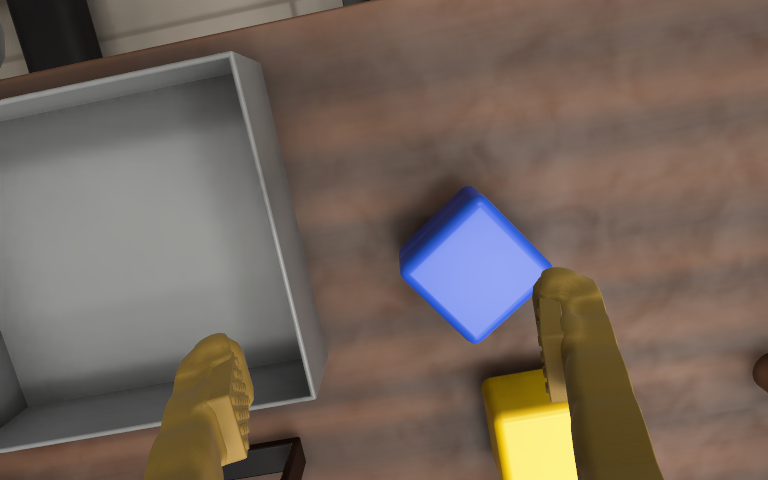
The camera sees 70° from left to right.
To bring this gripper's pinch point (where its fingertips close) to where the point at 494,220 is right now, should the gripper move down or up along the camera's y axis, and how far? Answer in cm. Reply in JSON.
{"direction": "up", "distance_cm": 4.0}

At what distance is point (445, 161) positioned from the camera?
0.318 metres

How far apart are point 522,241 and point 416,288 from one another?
0.059 m

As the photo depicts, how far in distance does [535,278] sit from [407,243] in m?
0.076

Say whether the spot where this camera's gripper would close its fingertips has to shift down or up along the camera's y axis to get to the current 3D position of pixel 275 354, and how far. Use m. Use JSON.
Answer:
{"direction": "down", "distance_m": 0.041}

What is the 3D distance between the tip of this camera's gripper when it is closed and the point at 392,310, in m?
0.168

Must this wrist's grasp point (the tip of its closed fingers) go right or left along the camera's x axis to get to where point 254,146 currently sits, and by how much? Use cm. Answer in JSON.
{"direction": "left", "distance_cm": 6.4}

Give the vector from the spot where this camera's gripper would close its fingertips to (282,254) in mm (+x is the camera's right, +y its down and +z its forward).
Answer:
(-53, -23, 106)

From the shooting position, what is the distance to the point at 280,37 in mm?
306

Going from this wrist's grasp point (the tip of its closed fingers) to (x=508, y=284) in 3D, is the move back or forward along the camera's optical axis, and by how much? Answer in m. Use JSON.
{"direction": "forward", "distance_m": 0.111}

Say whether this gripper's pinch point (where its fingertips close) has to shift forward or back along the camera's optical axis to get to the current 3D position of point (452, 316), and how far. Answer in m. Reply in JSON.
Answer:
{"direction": "forward", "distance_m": 0.115}

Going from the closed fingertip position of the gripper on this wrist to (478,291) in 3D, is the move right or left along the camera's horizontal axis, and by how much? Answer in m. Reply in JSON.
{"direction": "right", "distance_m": 0.047}

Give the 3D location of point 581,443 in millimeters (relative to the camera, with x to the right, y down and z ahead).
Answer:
(33, 34, 92)

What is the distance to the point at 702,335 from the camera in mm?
338

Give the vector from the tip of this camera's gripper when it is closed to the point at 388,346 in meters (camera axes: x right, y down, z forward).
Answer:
(0.001, 0.036, 0.173)

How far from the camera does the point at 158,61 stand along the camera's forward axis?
1.015 feet

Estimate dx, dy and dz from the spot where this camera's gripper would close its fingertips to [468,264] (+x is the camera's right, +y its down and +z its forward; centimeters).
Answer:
(4.1, -1.8, 10.9)

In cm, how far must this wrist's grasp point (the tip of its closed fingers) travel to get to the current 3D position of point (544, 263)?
13.7

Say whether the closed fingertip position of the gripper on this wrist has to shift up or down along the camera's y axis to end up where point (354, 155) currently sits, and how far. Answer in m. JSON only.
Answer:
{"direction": "up", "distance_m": 0.079}

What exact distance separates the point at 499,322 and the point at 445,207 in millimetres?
70
